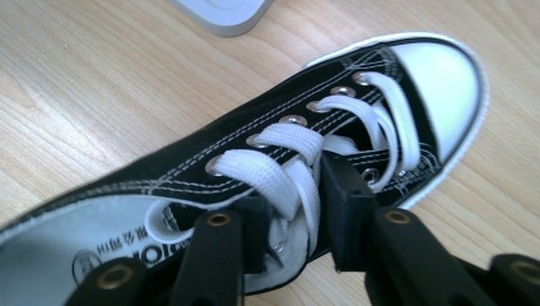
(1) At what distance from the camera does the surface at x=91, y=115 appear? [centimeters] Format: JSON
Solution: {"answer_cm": 15.9}
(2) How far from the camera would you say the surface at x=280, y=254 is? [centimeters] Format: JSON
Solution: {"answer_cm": 8.8}
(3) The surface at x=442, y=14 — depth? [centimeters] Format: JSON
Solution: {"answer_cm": 17.3}
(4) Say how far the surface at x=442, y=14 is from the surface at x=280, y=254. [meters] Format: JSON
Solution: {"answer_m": 0.180}
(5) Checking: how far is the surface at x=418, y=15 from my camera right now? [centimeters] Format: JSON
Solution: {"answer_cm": 17.2}
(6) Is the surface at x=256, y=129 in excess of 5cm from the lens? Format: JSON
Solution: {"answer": true}
